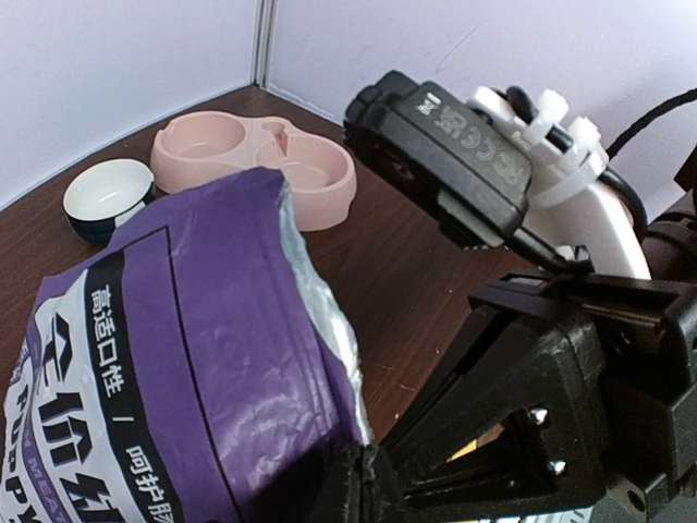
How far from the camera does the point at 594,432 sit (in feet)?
0.257

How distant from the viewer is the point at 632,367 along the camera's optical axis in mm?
72

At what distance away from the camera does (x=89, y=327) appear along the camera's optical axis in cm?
9.4

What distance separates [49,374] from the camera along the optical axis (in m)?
0.090

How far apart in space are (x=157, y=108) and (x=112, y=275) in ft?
2.031

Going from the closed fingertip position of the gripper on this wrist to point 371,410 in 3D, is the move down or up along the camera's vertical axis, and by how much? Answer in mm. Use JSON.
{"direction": "down", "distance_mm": 74}

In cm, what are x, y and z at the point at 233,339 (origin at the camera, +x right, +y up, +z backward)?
(-3.5, -1.8, -9.7)

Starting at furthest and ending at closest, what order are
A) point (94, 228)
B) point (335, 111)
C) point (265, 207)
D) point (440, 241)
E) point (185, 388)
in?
point (335, 111)
point (440, 241)
point (94, 228)
point (265, 207)
point (185, 388)

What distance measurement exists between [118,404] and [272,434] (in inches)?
1.87

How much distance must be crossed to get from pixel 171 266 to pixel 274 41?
74.9 cm

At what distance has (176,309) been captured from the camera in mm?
99

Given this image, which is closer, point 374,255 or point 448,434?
point 448,434

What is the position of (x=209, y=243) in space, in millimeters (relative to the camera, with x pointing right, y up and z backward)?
(-47, 9, -111)

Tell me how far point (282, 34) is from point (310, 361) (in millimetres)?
766

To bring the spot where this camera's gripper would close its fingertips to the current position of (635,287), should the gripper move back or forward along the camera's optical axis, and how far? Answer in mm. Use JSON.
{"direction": "back", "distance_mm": 21}

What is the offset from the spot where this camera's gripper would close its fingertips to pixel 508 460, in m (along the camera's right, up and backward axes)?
(0.051, -0.012, -0.016)

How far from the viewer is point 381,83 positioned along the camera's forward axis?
0.083 metres

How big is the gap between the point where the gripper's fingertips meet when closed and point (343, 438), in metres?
0.009

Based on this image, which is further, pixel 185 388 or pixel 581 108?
pixel 581 108

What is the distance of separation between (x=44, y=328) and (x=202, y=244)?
0.069 metres

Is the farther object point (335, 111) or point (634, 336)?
point (335, 111)

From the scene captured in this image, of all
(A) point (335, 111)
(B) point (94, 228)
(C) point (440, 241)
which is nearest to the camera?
(B) point (94, 228)

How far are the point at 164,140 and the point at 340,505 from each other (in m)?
0.525

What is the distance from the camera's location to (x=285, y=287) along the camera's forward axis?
4.17 inches

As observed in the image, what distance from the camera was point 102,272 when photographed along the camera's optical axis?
0.337 feet

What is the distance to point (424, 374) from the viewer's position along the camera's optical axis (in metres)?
0.360

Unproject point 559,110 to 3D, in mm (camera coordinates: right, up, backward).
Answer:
(50, 40, -76)
